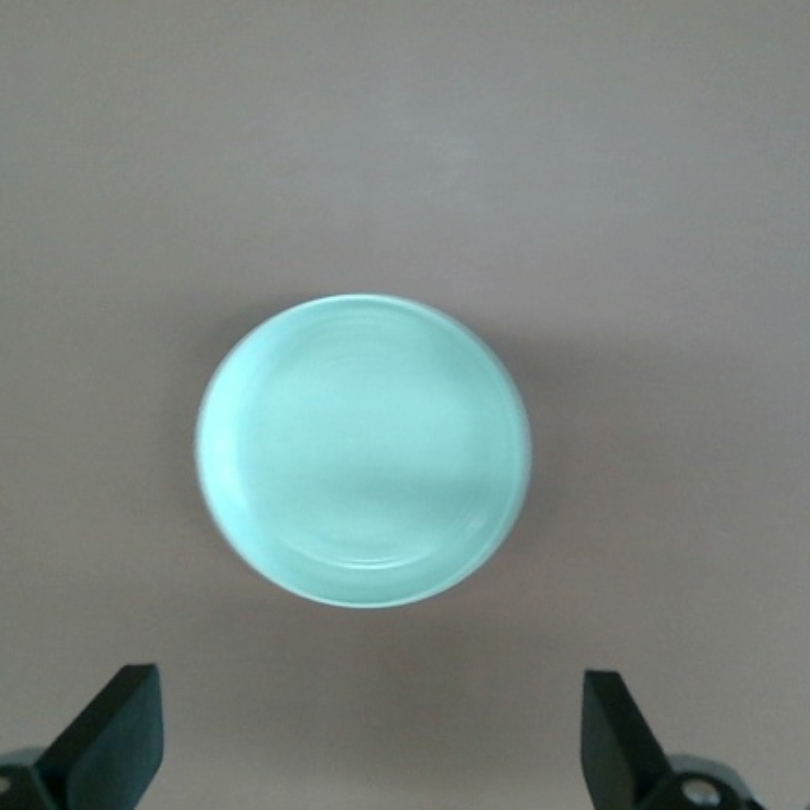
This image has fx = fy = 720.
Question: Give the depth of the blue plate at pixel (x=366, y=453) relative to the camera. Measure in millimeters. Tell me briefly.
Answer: The camera is separated from the blue plate at pixel (x=366, y=453) by 456 millimeters.

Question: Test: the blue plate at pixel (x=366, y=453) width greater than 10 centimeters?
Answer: Yep.

